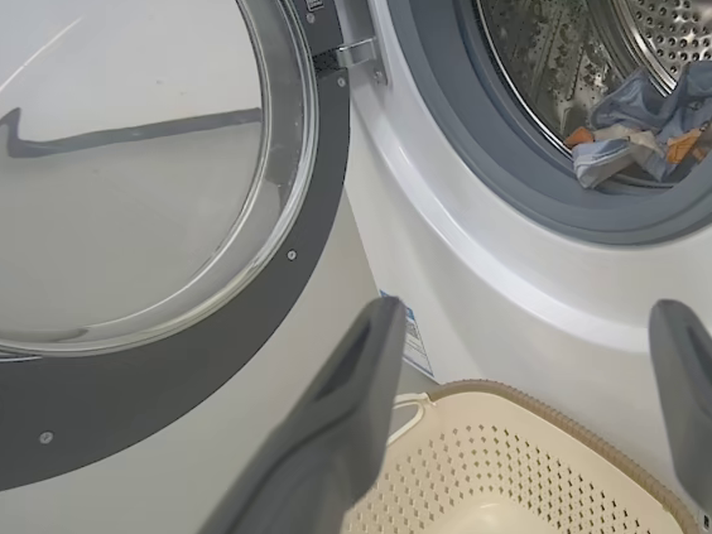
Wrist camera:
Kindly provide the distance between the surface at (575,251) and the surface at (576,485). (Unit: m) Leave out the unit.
0.215
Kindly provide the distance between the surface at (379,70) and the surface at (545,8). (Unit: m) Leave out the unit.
0.286
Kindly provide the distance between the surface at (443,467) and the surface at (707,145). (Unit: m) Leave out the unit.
0.391
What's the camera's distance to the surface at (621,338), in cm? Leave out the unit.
44.3
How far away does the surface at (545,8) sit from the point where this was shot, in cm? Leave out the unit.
71.5
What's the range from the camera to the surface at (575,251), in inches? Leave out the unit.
18.2
